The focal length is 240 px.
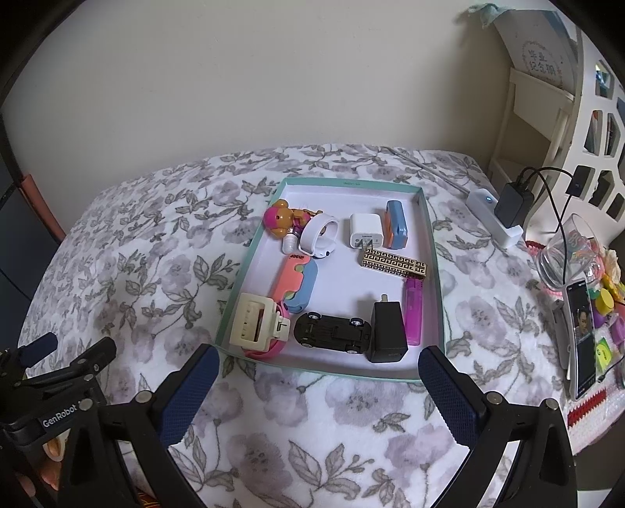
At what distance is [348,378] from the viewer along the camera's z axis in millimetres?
225

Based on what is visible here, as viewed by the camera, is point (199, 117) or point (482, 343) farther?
point (199, 117)

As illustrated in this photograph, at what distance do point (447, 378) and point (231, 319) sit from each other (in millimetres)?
246

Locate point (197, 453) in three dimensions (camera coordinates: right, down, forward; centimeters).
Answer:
(-12.8, 19.1, 18.1)

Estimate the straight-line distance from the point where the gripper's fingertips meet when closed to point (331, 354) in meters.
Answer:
0.120

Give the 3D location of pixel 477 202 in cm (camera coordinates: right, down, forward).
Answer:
(27.5, -12.4, 32.9)

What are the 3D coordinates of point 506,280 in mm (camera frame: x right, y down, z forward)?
(272, 8, 265)

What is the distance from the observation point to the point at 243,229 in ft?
1.196

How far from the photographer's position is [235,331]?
210 millimetres

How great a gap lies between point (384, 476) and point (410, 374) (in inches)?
4.33

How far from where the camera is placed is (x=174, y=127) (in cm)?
49.0

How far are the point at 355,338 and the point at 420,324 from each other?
0.077 m

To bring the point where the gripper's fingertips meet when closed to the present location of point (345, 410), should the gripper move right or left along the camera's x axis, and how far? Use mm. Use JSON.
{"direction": "right", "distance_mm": 27}

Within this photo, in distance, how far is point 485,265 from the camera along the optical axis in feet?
0.930

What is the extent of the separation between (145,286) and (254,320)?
24.3 cm

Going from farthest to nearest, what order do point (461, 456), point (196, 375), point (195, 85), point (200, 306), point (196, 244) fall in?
point (195, 85) → point (196, 244) → point (200, 306) → point (461, 456) → point (196, 375)

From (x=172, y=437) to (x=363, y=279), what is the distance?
0.850ft

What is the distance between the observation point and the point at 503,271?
274 mm

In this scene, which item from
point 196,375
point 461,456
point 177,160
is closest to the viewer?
point 196,375

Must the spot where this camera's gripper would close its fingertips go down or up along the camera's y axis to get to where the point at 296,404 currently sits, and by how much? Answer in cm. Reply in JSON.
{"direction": "down", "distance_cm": 9.1}

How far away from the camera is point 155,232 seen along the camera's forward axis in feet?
1.259

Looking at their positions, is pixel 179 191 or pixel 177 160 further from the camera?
pixel 177 160

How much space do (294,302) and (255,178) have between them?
30.0 cm

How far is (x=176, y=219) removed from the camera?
15.57 inches

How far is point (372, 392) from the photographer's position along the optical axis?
0.214m

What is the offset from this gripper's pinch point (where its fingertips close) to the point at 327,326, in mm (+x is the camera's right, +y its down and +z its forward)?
(9, 14, 103)

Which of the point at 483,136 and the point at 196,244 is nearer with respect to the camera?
the point at 196,244
